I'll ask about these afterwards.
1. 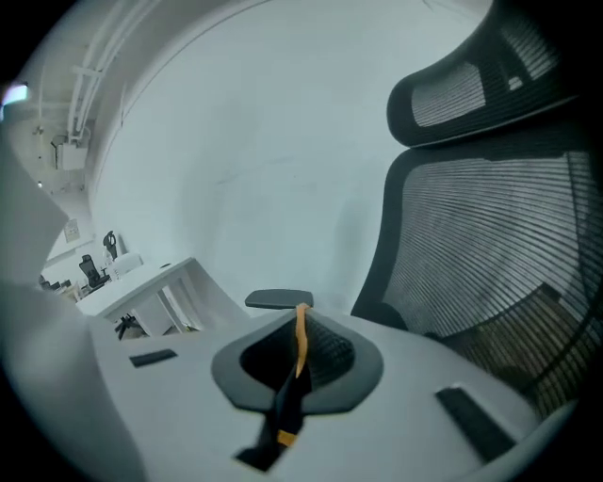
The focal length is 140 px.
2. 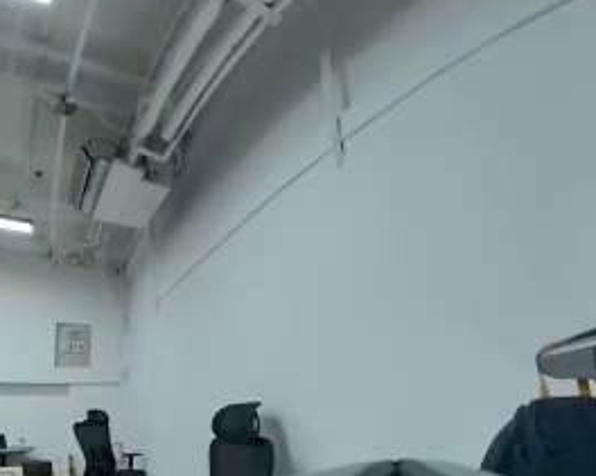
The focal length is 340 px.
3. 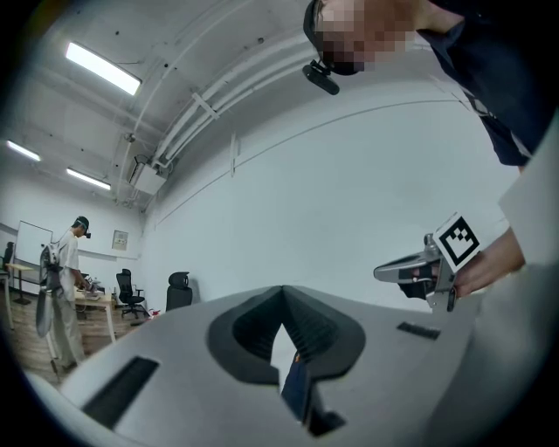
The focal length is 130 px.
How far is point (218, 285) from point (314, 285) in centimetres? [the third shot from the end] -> Approximately 51.8 cm
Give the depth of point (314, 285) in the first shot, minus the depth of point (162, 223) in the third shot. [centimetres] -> -149.3 cm
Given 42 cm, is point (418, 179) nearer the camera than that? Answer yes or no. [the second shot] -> No
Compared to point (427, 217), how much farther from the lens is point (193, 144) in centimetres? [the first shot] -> Approximately 28.5 cm
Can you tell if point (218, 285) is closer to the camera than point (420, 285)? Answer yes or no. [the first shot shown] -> No
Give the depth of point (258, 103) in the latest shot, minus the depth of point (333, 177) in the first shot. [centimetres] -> 101.1 cm
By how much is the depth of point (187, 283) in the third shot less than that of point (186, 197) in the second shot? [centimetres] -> 190.0 cm
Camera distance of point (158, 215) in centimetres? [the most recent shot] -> Approximately 227.7 cm
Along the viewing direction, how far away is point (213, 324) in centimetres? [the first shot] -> Approximately 75.6 cm
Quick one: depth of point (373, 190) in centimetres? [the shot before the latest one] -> Approximately 117.9 cm
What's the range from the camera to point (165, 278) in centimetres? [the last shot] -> Approximately 156.6 cm
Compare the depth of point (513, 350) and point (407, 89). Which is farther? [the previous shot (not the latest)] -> Point (407, 89)
